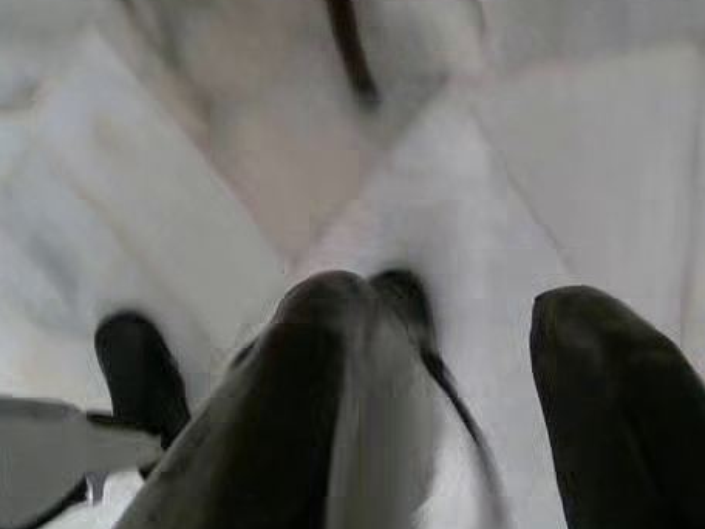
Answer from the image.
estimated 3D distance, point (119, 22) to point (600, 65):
46 centimetres.
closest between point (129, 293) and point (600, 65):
Point (600, 65).
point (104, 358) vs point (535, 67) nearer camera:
Point (535, 67).
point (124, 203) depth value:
65 centimetres.
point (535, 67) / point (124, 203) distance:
43 centimetres.
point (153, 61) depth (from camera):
63 centimetres.
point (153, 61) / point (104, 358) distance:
30 centimetres.
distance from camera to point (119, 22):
63 centimetres.
